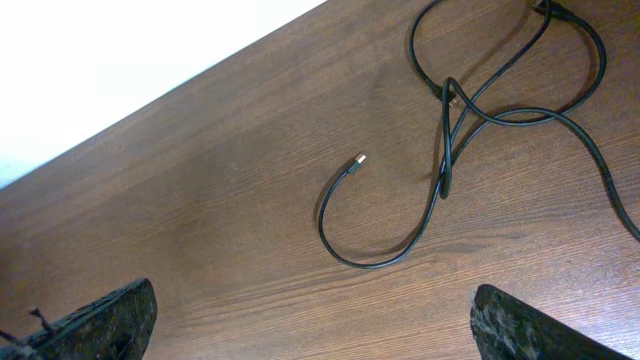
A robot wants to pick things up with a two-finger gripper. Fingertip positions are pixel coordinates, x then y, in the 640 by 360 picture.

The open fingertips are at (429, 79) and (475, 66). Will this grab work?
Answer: No

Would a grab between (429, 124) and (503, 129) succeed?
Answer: Yes

